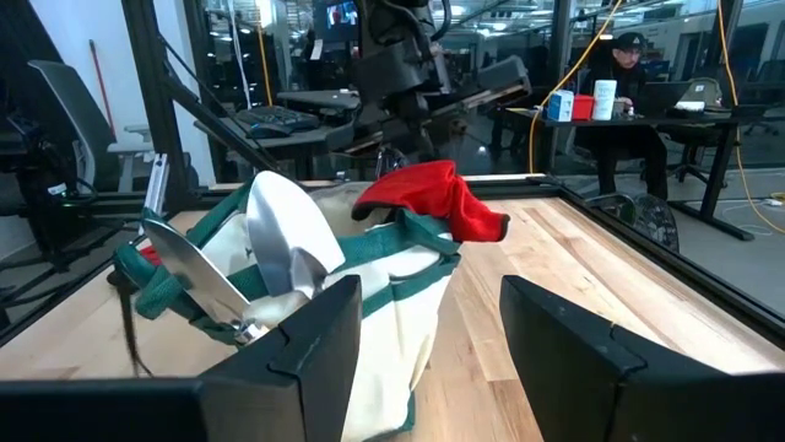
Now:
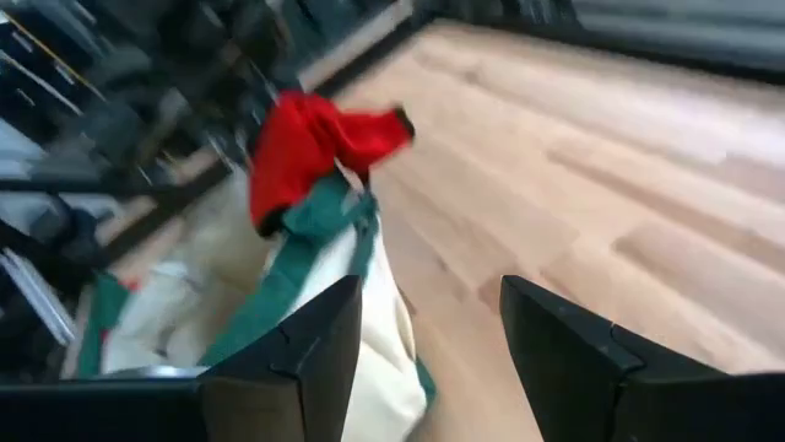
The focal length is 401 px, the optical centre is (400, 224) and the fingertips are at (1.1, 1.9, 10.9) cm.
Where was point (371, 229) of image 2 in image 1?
[449, 265]
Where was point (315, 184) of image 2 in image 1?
[426, 215]
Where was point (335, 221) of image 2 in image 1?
[431, 239]
